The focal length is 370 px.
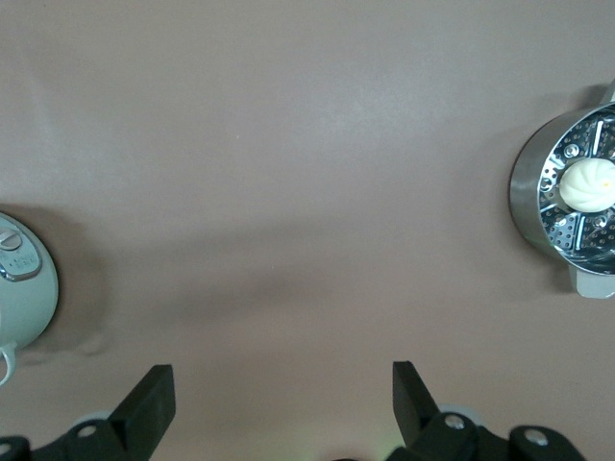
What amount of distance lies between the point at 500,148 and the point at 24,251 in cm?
72.7

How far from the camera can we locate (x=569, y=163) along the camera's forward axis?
555 mm

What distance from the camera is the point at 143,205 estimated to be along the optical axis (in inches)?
23.45

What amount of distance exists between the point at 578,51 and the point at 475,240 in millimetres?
305

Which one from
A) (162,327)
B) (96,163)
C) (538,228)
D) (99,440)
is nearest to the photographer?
(99,440)

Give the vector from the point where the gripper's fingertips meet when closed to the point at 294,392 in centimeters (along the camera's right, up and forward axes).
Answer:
(-1.6, -22.1, 48.4)

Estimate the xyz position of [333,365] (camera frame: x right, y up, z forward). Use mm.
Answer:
(41, -228, 635)

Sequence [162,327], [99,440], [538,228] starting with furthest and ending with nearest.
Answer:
[162,327]
[538,228]
[99,440]

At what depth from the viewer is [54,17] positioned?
1.800ft

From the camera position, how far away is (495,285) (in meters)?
0.60

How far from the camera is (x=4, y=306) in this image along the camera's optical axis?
1.646ft

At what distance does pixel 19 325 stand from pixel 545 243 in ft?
2.53

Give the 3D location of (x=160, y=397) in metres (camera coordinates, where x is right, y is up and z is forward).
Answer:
(-0.055, -0.061, 0.136)

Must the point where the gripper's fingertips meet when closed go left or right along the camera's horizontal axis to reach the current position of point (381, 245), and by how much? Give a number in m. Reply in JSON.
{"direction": "right", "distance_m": 0.124}

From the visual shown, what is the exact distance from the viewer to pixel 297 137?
1.860 feet

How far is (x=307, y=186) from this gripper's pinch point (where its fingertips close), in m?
0.44

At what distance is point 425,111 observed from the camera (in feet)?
1.81

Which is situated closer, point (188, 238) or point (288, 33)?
point (288, 33)

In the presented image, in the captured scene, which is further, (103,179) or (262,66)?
(103,179)

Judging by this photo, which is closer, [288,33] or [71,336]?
[288,33]

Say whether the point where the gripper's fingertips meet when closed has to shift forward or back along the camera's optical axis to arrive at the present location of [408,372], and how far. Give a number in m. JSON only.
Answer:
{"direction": "back", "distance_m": 0.028}

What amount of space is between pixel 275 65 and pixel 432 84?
23.4 cm

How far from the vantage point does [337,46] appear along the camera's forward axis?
1.773ft

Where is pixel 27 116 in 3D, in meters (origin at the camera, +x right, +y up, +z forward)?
(-0.442, 0.181, 0.577)

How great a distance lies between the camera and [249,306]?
0.62 meters

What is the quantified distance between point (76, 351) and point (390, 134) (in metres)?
0.65

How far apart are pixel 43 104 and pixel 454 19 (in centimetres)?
63.1
